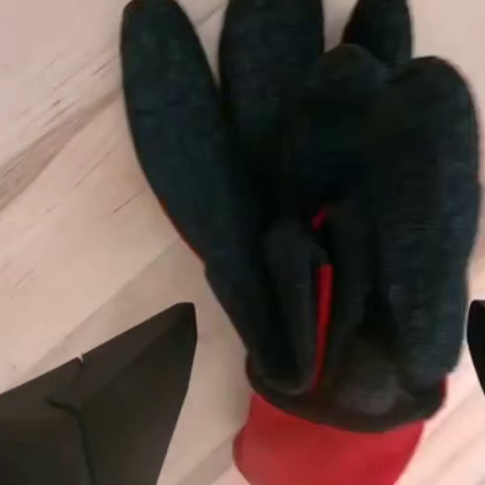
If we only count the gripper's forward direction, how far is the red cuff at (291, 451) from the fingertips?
The fingertips would draw even with the red cuff at (291, 451) after a forward move of 8 mm.

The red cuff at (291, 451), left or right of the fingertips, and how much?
Seen from the wrist camera, the red cuff at (291, 451) is offset from the fingertips by 11 mm to the left.

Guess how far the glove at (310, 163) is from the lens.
The camera's distance to the glove comes out to 111 mm.

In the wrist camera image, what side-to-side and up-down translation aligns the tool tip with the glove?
You point straight at the glove after moving 6 mm to the left and 36 mm up.

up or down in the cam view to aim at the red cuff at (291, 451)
To be aimed dead at the red cuff at (291, 451), I should move in my camera view down.

